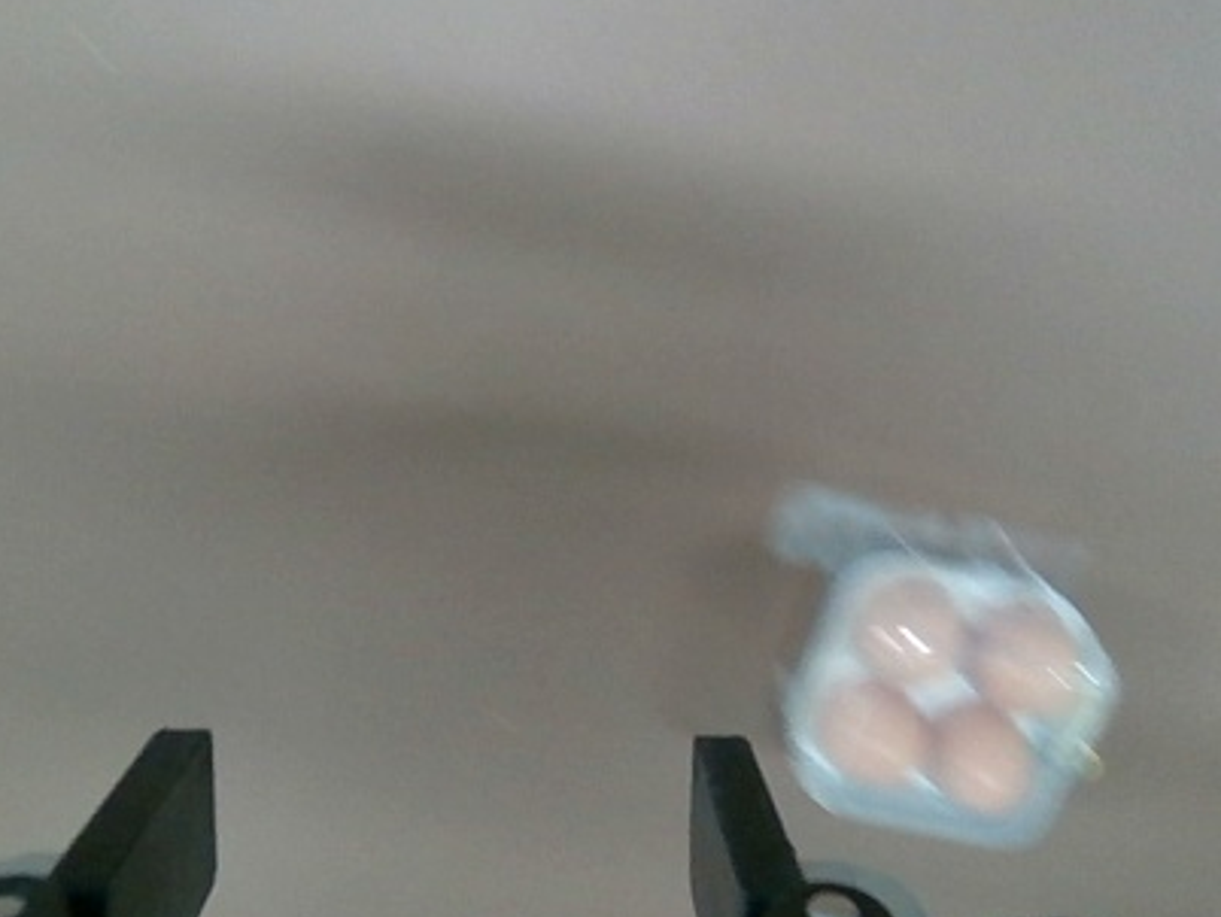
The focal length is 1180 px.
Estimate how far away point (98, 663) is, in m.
0.489
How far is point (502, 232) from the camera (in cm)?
43.6
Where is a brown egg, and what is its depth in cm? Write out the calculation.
Position in the image: (870, 730)
Opposite edges: (818, 733), (927, 733)
Apparent size = 927 − 818 = 109 px
True size ≈ 4.2 cm
Depth = focal length × true size ÷ apparent size = 1180 × 4.2 ÷ 109 = 45.5 cm
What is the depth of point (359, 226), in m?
0.434
